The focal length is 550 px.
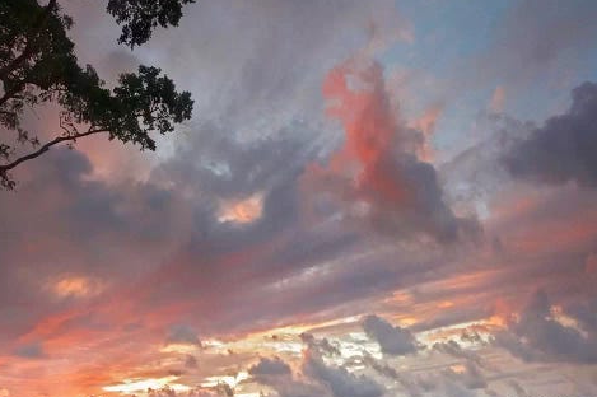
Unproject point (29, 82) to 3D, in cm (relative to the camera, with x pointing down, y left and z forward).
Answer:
(-315, 732, 1492)

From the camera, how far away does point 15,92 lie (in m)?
15.1

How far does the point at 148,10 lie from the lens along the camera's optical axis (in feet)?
50.9

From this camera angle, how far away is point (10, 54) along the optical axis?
15.5m

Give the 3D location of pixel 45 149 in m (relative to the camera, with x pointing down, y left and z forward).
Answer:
(-1.33, 6.97, 15.00)

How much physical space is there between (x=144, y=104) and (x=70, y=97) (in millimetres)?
2124

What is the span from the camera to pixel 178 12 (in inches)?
620

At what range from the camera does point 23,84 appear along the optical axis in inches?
588

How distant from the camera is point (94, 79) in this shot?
1547 centimetres

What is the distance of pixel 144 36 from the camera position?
15.8 m

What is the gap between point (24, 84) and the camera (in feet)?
49.2

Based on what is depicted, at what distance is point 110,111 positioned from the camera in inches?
580

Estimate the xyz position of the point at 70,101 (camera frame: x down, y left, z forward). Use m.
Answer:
(-2.69, 6.34, 15.23)
